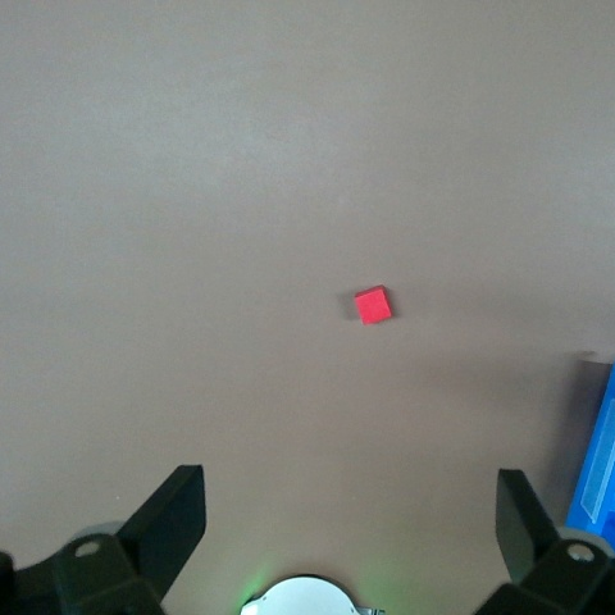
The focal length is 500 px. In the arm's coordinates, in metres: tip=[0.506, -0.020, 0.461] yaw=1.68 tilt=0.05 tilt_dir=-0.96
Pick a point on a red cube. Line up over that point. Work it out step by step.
Red cube: at (372, 301)
Going straight down, the gripper lands at: (392, 321)
Offset right in the image ≈ -0.023 m
Offset up in the image ≈ 0.027 m
Image right, in the arm's axes = (cos(yaw), sin(yaw)) = (cos(1.68), sin(1.68)) = (-0.109, 0.994)
Image up, in the arm's axes = (-sin(yaw), cos(yaw)) = (-0.994, -0.109)
Move = offset right * image right + offset up * image up = -0.023 * (-0.109, 0.994) + 0.027 * (-0.994, -0.109) = (-0.024, -0.026) m
New position = tip + move = (0.506, -0.020) + (-0.024, -0.026) = (0.482, -0.046) m
Length of the move = sqrt((-0.024)^2 + (-0.026)^2) = 0.035 m
Lined up before moving (within 0.02 m)? 0.035 >= 0.02, so no
